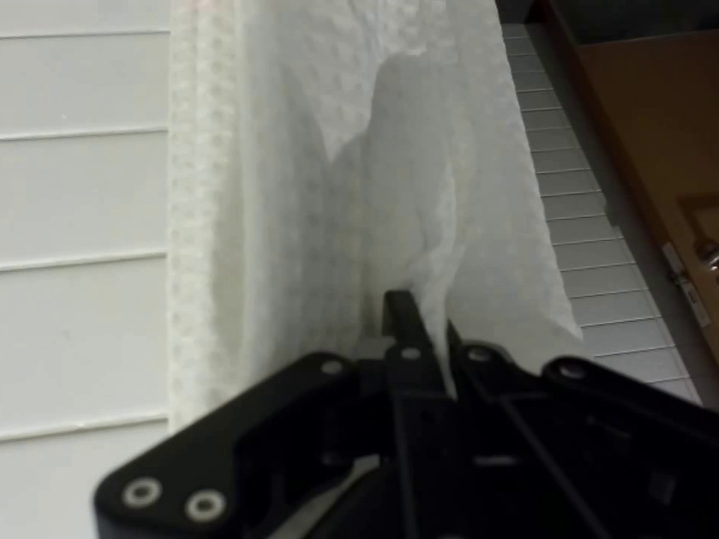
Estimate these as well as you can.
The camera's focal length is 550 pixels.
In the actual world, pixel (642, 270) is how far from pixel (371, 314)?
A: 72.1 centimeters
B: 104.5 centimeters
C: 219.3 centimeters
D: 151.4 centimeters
D: 151.4 centimeters
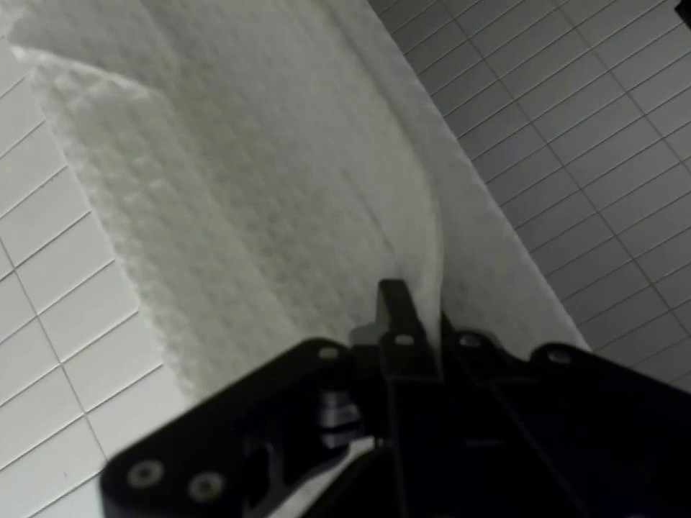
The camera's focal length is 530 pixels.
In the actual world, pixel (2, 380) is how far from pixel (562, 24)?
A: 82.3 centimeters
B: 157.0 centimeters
B: 157.0 centimeters
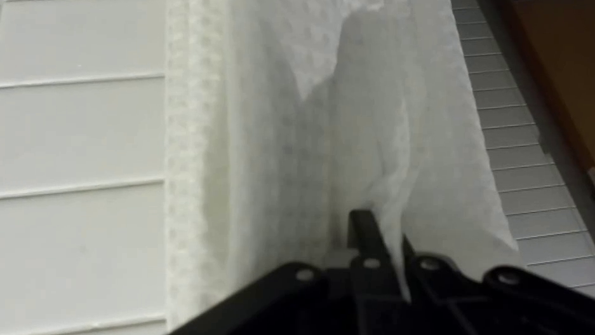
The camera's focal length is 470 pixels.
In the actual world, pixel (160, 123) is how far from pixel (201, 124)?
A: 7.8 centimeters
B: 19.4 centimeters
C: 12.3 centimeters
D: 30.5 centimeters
A: 7.8 centimeters
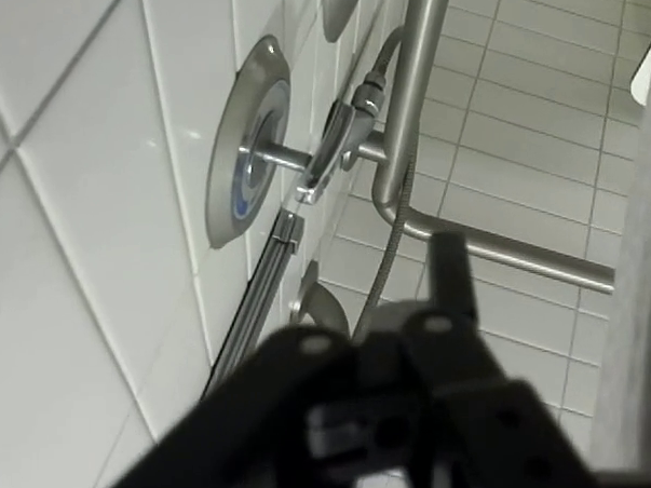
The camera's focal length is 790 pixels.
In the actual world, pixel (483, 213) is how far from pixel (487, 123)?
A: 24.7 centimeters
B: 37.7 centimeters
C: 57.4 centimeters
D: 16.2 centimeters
D: 16.2 centimeters
